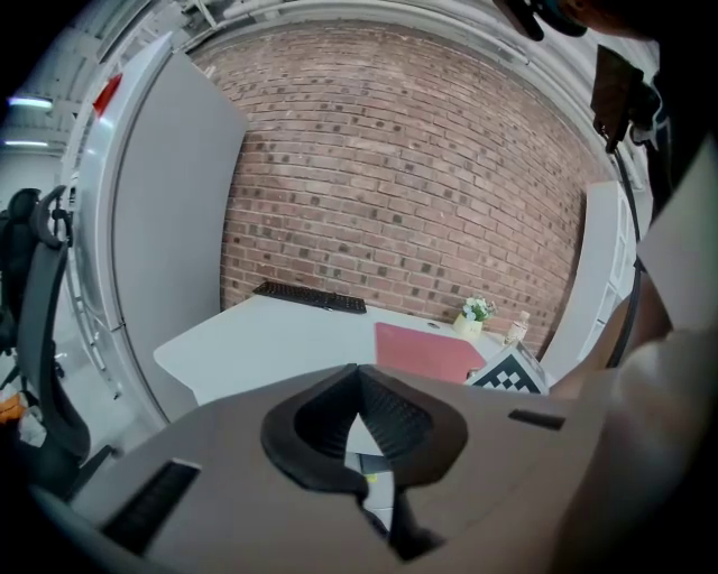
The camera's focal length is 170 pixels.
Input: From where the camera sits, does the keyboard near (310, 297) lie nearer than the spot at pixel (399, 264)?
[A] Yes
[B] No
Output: [A] Yes
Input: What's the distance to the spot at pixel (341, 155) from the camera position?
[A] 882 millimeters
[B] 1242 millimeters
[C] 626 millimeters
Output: [C] 626 millimeters
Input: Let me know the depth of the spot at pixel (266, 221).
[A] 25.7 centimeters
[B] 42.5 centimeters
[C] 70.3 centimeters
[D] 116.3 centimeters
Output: [C] 70.3 centimeters
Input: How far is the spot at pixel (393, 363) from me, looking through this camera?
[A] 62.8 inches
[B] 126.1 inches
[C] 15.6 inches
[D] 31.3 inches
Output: [C] 15.6 inches
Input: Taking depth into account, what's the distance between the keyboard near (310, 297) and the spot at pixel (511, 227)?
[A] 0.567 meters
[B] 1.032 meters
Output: [B] 1.032 meters
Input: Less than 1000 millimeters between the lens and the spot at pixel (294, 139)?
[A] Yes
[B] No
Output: [A] Yes
